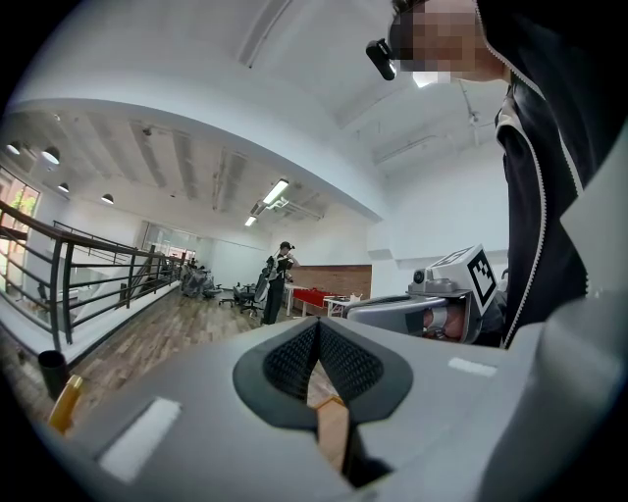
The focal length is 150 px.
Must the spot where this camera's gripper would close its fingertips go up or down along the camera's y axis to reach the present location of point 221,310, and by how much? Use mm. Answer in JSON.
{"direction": "down", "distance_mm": 1457}

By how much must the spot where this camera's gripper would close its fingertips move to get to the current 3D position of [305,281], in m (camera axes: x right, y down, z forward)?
(-0.292, 0.970, 4.044)

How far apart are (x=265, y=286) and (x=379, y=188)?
2.610 m

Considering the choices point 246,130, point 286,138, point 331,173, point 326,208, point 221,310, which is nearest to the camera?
point 246,130

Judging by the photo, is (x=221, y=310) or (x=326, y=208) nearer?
(x=221, y=310)

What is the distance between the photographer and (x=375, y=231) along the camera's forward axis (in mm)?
2357

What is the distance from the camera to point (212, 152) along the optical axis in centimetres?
270.3

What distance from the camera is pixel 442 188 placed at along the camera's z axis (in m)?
1.730

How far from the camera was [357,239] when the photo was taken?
2973 mm

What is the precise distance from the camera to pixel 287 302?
409.0cm

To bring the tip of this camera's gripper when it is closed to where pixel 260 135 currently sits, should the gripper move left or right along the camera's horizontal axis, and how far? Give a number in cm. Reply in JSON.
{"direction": "left", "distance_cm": 51.0}

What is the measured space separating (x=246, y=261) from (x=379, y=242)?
193.99 inches

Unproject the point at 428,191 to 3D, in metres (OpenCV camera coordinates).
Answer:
(1.741, -0.844, 1.892)

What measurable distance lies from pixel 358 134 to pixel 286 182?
1.593 metres

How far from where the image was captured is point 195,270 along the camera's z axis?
3501 millimetres

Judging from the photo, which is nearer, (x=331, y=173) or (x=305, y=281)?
(x=331, y=173)

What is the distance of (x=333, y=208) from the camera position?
3.745 meters

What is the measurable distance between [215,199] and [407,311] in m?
5.862

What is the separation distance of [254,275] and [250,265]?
41.6cm

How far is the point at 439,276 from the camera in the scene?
0.160 m

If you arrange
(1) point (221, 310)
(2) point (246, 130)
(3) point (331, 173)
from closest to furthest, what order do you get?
(2) point (246, 130) < (3) point (331, 173) < (1) point (221, 310)

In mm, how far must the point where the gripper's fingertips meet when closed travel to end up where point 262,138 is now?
1535

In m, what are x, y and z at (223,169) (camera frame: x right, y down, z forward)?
(-2.260, -1.891, 3.046)

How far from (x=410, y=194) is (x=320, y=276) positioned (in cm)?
270.1

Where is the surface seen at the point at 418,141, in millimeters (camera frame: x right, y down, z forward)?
(1547, -1577, 1685)

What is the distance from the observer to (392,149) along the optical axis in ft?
6.735
